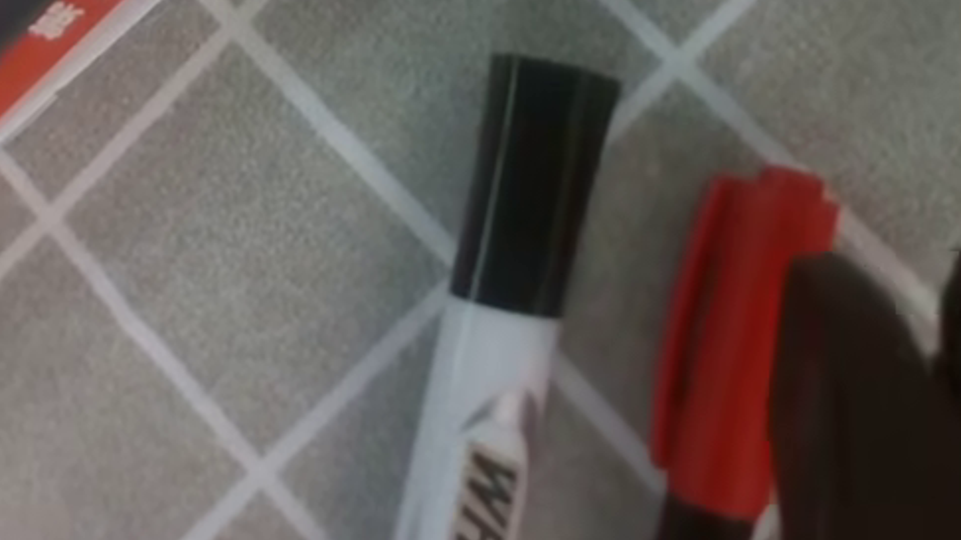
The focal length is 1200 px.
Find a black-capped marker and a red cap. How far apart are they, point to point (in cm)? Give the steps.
Black-capped marker: at (513, 214), depth: about 14.5 cm
Red cap: at (740, 311), depth: about 14.1 cm
Difference across the image: about 2.8 cm
Depth difference = 14.5 - 14.1 = 0.4 cm
Total distance = sqrt(difference across the image^2 + depth difference^2) = sqrt(2.8^2 + 0.4^2) = 2.8 cm
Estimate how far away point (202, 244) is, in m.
0.168
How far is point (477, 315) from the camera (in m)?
0.145
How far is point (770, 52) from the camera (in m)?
0.151
